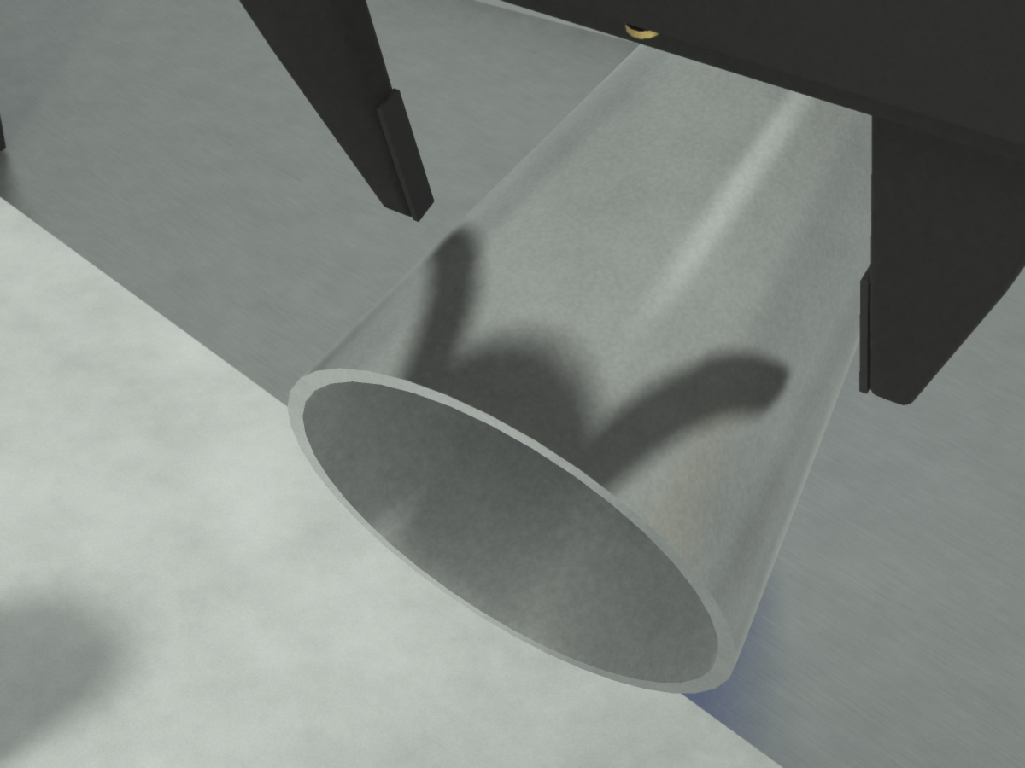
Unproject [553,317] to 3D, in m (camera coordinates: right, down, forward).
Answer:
(0.006, -0.010, 0.245)

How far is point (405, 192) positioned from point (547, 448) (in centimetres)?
7.4

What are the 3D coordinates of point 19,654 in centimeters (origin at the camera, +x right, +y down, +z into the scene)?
(-18.4, 10.1, 62.8)

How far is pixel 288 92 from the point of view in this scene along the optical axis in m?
2.801

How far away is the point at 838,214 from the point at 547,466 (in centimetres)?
7.5

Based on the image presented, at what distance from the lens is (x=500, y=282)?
0.251 metres

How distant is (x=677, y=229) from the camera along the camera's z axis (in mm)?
256

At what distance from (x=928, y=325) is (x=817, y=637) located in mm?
1543

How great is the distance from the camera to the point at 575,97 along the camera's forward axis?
2.799 meters

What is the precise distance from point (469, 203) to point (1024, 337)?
81.6cm

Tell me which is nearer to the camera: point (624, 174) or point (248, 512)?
point (624, 174)

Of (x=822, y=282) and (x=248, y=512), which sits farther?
(x=248, y=512)

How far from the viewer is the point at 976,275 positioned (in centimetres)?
22.0

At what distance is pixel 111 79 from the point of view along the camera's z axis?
9.299 ft

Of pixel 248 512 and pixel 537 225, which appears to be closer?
pixel 537 225

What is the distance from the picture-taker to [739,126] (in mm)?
270

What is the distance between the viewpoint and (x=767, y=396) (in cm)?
25.4

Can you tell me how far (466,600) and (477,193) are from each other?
2.237m

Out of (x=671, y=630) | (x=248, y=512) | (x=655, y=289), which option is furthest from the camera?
(x=248, y=512)

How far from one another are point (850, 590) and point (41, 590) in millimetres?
1267

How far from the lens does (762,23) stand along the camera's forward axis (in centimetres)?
18.8

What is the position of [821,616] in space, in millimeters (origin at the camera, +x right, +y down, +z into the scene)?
(323, 243, 1759)

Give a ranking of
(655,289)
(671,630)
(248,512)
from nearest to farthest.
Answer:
(655,289) → (671,630) → (248,512)
